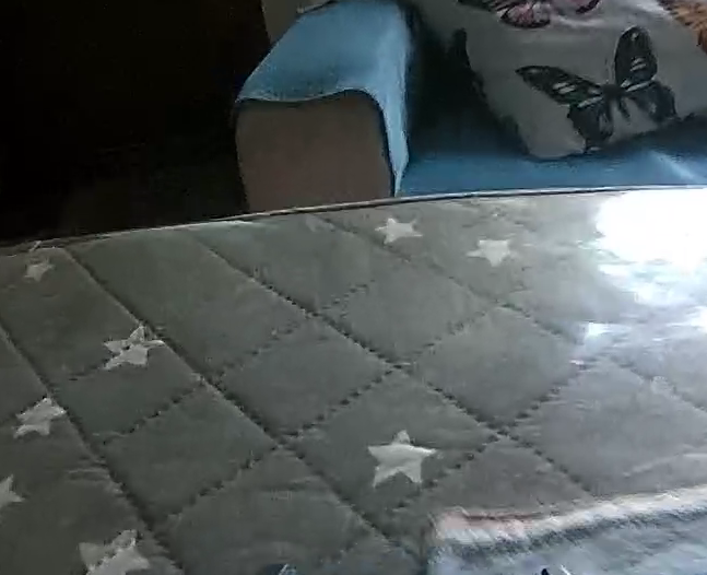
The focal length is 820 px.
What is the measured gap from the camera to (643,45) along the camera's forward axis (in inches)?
46.52

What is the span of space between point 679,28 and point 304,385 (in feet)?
3.690

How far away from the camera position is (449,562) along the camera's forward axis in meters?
0.204

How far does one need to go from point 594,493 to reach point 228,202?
165.7cm

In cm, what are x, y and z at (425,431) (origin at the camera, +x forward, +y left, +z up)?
(26.4, -2.4, -4.7)

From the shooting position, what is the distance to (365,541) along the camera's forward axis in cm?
22.9

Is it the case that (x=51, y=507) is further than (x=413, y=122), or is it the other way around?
(x=413, y=122)

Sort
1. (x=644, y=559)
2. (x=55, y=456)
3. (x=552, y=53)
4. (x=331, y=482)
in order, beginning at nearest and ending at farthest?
(x=644, y=559) < (x=331, y=482) < (x=55, y=456) < (x=552, y=53)

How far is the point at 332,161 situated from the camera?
1051mm

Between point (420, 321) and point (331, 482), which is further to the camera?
point (420, 321)

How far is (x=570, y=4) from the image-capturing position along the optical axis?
47.89 inches

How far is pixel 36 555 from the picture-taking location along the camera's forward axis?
0.805ft

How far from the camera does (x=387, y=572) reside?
218mm

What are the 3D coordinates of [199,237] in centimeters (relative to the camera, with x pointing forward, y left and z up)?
(41.9, 8.0, 2.7)

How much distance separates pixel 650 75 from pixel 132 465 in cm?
112.2

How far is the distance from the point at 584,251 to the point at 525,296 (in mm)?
43

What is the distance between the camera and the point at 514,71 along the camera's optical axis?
1221 mm

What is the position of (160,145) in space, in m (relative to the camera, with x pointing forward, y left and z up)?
(2.100, 0.513, 0.381)

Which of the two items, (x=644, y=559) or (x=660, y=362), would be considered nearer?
(x=644, y=559)

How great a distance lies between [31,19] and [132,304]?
77.06 inches

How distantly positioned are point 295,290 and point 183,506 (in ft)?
0.412

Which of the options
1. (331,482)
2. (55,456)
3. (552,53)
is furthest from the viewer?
(552,53)

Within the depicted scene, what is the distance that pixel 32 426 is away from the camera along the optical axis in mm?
308
